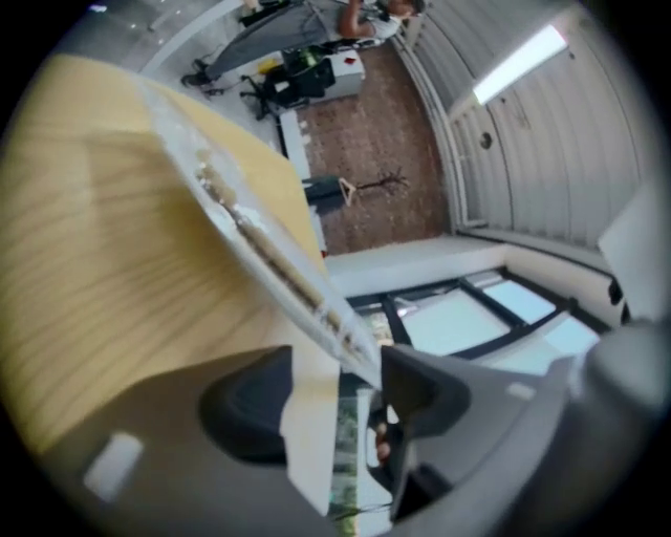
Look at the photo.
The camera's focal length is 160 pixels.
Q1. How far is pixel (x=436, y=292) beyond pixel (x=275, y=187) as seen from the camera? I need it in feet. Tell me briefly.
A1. Just about 4.0 ft.

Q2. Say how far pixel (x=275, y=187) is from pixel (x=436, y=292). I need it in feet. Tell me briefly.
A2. About 5.6 ft, straight-line.

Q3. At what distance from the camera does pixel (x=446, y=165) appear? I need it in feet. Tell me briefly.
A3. 6.5 ft.

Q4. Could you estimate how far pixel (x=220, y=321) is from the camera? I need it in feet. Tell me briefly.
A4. About 0.4 ft.

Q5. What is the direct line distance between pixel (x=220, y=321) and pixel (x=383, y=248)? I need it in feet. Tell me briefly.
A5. Close to 8.5 ft.

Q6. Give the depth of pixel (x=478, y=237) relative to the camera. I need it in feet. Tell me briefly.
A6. Around 6.3 ft.

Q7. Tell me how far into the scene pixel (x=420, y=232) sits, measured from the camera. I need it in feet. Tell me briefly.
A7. About 8.1 ft from the camera.

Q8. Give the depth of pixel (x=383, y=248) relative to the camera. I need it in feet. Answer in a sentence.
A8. The depth is 8.3 ft.

